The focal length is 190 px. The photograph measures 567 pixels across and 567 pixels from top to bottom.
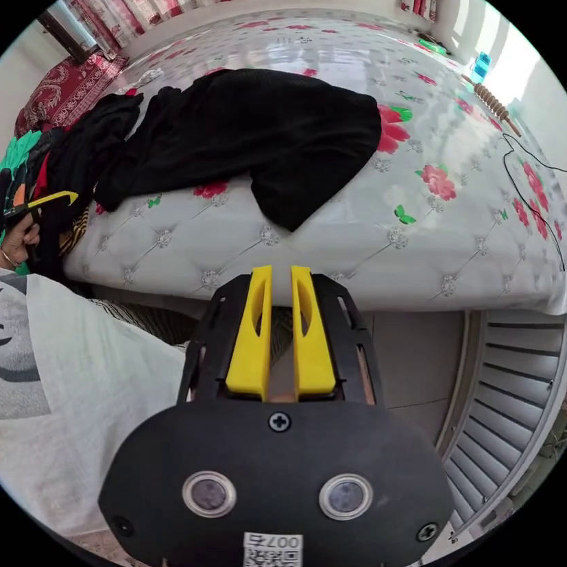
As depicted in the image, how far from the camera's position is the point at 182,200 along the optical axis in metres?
0.372

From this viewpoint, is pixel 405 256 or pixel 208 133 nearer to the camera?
pixel 405 256

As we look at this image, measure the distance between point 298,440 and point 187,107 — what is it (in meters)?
0.764

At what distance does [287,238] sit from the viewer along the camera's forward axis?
0.331 metres

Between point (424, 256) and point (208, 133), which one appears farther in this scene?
point (208, 133)

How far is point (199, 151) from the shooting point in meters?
0.378

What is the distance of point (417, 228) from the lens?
31.5cm

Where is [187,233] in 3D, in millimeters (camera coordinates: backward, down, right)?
(-354, -101, -197)

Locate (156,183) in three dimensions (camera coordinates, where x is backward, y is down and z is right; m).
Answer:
(-0.380, -0.252, -0.321)

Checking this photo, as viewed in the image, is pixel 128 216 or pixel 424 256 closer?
pixel 424 256

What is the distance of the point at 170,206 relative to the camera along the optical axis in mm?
372

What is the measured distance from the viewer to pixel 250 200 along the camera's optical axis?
1.158 feet

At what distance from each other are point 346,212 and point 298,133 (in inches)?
8.86

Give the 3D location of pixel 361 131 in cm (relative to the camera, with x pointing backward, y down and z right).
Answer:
(-34.3, -35.0, 19.0)

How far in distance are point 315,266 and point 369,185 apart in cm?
20.8

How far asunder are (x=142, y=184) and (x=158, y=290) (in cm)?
29.8

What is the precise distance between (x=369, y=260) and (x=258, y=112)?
444 millimetres

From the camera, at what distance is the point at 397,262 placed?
12.32 inches

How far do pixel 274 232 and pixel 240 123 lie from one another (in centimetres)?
32.6

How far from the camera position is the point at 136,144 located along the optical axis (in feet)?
1.333

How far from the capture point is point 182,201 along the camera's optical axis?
0.371 metres
